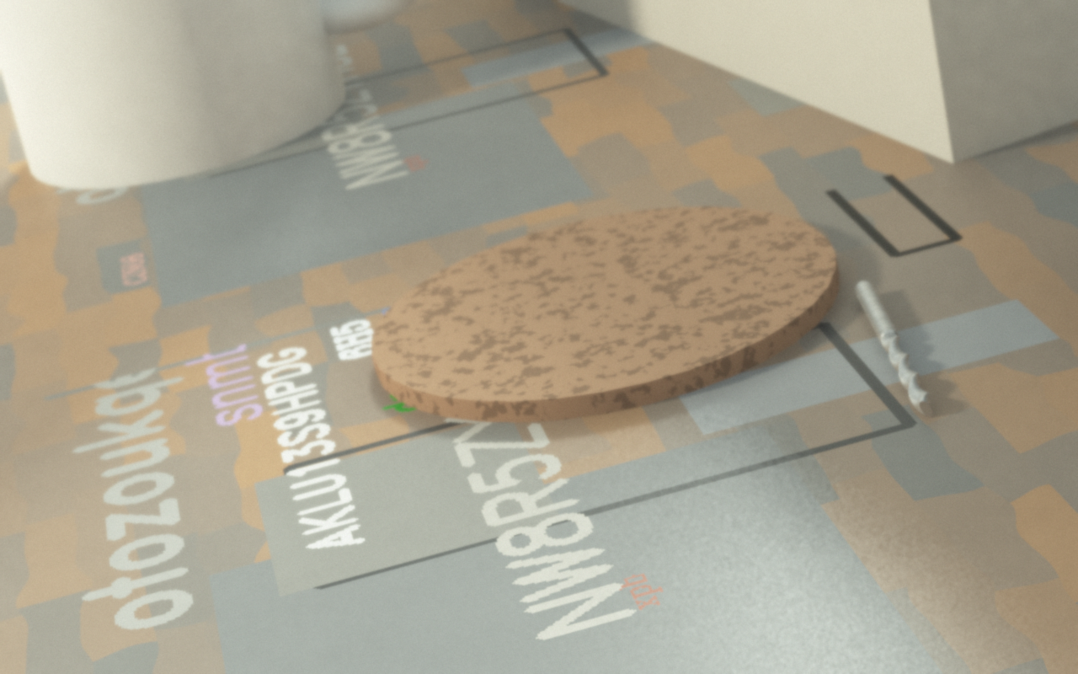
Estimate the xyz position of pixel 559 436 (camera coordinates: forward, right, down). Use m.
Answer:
(0.438, 0.003, 0.017)

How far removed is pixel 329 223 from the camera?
564 millimetres

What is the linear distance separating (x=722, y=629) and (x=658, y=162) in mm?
206

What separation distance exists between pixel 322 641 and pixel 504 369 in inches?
3.35

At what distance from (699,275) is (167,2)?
18.0 cm

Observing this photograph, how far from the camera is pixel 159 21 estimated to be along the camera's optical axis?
1.981 feet

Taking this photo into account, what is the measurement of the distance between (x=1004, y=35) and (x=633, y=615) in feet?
0.62

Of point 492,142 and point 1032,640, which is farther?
point 492,142

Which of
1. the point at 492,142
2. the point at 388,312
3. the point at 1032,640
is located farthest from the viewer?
the point at 492,142

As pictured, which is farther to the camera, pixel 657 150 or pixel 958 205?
pixel 657 150

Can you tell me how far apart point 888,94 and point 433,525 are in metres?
0.17

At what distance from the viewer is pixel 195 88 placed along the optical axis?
2.004 feet

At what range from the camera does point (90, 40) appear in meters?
0.61

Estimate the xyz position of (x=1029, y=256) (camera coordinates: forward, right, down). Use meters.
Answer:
(0.468, 0.087, -0.014)

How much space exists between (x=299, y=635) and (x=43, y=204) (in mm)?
255

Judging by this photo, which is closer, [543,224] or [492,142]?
[543,224]

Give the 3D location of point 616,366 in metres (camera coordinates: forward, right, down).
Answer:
(0.450, 0.013, 0.005)

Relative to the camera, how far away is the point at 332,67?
642mm

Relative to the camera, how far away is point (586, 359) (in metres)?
0.46

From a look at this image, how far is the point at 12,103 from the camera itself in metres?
0.64

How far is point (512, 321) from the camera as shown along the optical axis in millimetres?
479

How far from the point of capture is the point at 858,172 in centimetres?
52.6

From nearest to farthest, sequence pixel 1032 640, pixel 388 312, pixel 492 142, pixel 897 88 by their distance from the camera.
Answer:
pixel 1032 640 < pixel 388 312 < pixel 897 88 < pixel 492 142
